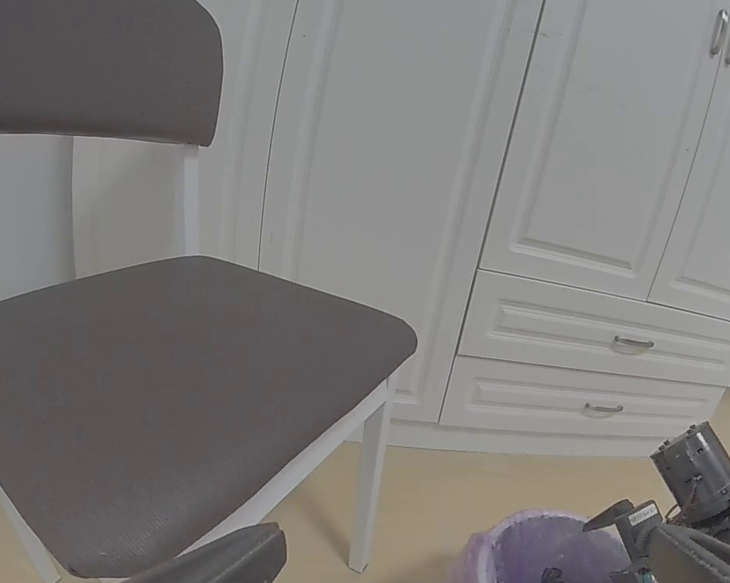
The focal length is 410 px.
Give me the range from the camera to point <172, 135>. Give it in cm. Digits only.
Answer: 52.3
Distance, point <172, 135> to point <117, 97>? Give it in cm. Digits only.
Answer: 9.7
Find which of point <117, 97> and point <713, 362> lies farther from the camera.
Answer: point <713, 362>
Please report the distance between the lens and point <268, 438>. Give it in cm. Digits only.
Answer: 24.9
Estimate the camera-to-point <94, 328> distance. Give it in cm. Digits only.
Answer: 34.0
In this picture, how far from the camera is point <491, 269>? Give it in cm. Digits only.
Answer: 74.5
